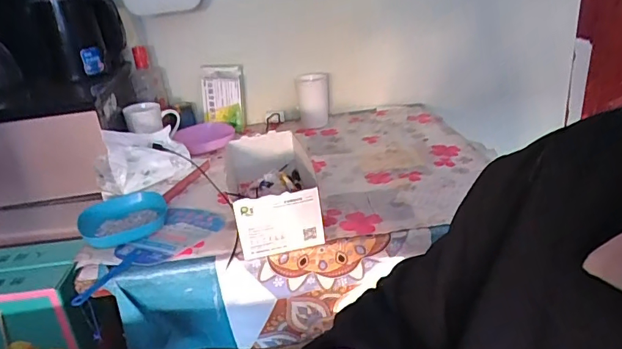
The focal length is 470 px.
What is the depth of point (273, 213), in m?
0.739
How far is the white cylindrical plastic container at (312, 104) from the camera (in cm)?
116.5
